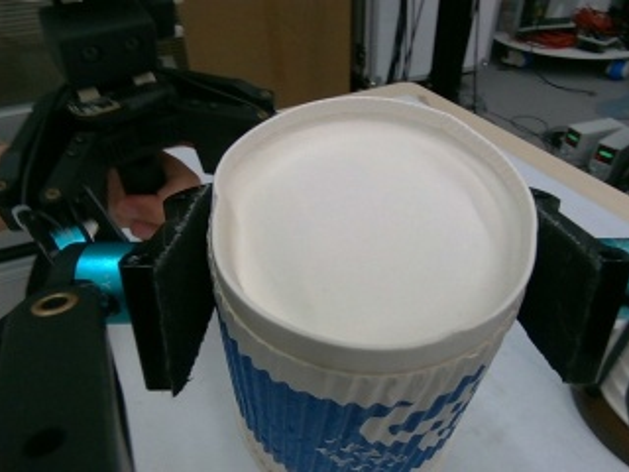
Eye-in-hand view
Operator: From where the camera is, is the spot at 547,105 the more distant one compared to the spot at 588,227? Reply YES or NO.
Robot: YES
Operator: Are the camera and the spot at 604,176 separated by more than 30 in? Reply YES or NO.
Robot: YES
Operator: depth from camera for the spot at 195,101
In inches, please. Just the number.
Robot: 8.4
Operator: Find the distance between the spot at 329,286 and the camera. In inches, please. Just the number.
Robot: 3.1
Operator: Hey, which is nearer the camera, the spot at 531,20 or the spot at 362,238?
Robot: spot at 362,238
